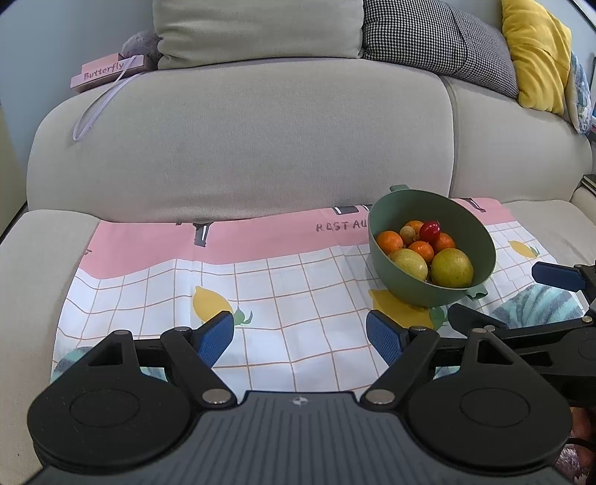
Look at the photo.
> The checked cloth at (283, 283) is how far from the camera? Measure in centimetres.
Around 38.7 cm.
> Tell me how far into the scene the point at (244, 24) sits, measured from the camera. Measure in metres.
Around 0.392 m.
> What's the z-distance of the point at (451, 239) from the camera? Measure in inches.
Around 15.7 in.
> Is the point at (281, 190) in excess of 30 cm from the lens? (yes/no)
Yes.
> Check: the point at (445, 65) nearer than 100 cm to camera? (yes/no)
Yes.
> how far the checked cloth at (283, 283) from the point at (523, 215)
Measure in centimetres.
Around 64.4 cm.
